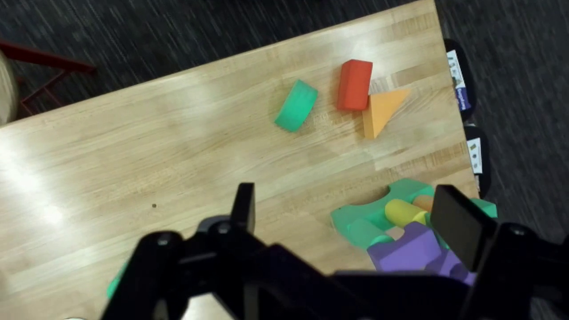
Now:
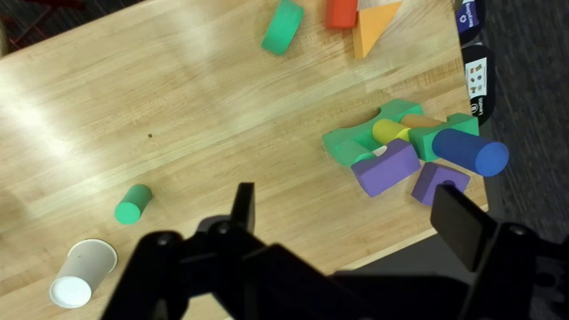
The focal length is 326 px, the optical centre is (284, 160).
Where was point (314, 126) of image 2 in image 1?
[322, 201]
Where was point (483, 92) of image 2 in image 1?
[479, 170]
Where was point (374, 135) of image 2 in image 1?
[387, 215]
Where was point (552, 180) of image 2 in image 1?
hidden
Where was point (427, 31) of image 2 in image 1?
[433, 115]
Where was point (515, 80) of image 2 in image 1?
[504, 158]
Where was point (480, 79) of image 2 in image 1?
[475, 158]
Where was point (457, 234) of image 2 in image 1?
on the gripper
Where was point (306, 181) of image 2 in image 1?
[313, 259]
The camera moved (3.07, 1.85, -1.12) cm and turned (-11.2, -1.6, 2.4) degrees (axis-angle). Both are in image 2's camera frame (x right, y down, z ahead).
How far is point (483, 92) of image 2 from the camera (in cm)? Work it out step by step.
In image 1: (479, 170)
Lens distortion: small
Without the rotation = (479, 170) rotated by (11.2, 1.6, -2.4) degrees = (494, 97)
Disparity in x = 494 - 483 = 11 px
Pixels from centre = 494 - 284 = 210 px
Depth = (focal length * move right - pixels from centre * move ahead) / disparity = (326 * 3.07 - 210 * (-1.12)) / 11 = (1000.82 - (-235.2)) / 11 = 1236.02 / 11 = 112.4 cm
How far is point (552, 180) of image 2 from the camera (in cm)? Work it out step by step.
In image 1: hidden, so can't triangulate
Depth by eye ≈ 220.4 cm
